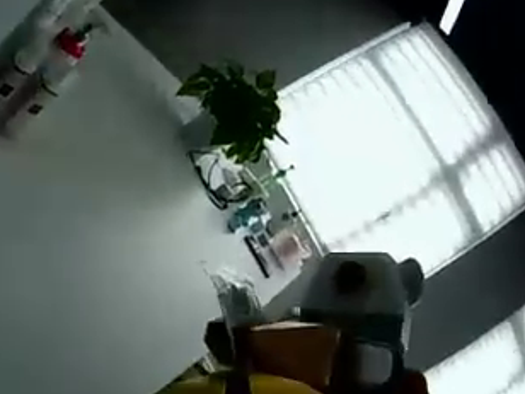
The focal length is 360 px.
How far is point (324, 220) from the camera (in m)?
2.518
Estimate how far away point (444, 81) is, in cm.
235.5
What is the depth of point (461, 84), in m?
2.315
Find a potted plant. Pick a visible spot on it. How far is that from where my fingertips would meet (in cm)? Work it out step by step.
Where the fingertips would meet: pixel (224, 347), depth ≈ 12.4 cm
Potted plant: pixel (239, 104), depth ≈ 117.0 cm
Forward = object depth - fingertip depth = 117.0 - 12.4 = 104.6 cm
Right of the fingertips ≈ 2.9 cm
Down from the fingertips ≈ -39.7 cm
Distance = sqrt(forward^2 + right^2 + down^2) = sqrt(104.6^2 + 2.9^2 + (-39.7)^2) = 111.9 cm
